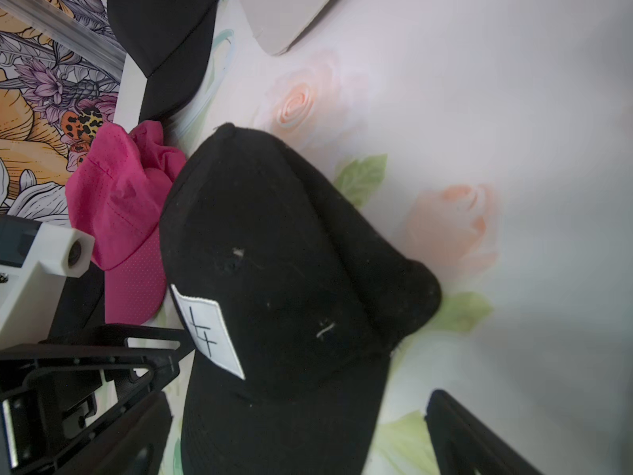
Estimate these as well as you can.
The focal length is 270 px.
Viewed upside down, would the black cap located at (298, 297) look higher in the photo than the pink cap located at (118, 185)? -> yes
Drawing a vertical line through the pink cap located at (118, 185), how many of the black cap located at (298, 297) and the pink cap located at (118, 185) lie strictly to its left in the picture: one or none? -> none
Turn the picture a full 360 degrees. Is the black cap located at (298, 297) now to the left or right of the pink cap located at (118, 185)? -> right
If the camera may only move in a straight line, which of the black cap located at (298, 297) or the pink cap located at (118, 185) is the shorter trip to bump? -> the black cap
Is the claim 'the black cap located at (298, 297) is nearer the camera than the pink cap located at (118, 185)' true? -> yes
